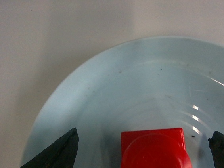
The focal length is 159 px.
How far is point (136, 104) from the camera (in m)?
0.119
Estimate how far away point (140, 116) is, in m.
0.117
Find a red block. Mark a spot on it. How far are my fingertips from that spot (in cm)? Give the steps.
Where the fingertips would meet: at (144, 134), depth ≈ 10.1 cm
Red block: at (155, 160), depth ≈ 6.8 cm
Forward = object depth − fingertip depth = 6.8 − 10.1 = -3.3 cm
Right of the fingertips ≈ 0.2 cm
Down from the fingertips ≈ 0.4 cm
Total distance = √(forward² + right² + down²) = √((-3.3)² + 0.2² + 0.4²) = 3.3 cm
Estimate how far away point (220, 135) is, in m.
0.090
